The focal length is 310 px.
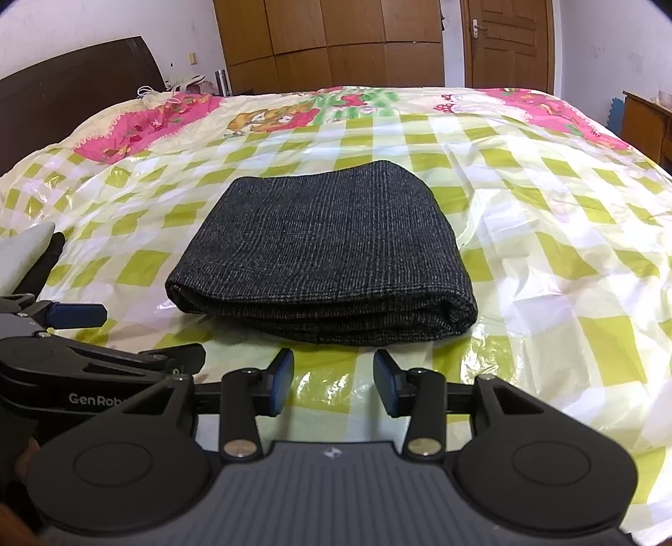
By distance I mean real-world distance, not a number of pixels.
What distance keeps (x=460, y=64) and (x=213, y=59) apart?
2.06 meters

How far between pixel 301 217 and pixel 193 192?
257 millimetres

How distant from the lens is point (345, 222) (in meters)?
0.26

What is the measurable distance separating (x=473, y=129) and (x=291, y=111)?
1.751ft

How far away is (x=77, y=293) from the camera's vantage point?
293 mm

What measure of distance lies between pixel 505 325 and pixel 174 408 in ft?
0.66

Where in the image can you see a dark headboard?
[71,80]

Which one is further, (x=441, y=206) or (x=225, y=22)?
(x=225, y=22)

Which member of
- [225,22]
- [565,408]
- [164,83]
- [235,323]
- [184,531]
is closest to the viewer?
[184,531]

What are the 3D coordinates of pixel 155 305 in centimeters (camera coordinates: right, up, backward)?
(-16.3, -2.2, -25.8)

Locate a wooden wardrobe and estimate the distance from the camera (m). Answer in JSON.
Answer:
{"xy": [336, 38], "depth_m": 1.754}

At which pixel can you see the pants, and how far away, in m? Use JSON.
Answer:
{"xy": [323, 256], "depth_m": 0.230}

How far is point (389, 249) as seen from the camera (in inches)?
8.79

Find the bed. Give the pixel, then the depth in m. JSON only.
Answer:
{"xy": [546, 261], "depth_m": 0.218}

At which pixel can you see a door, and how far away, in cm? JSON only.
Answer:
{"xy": [508, 42], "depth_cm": 179.4}

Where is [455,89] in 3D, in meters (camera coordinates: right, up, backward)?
(0.476, 0.737, -0.965)

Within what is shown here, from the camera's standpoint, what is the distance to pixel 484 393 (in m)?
0.07

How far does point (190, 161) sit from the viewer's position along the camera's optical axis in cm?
58.4

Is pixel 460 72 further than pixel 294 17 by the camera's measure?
Yes

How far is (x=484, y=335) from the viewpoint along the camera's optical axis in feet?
0.62

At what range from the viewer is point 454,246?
0.720 ft

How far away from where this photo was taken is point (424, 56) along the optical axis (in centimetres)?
174.9
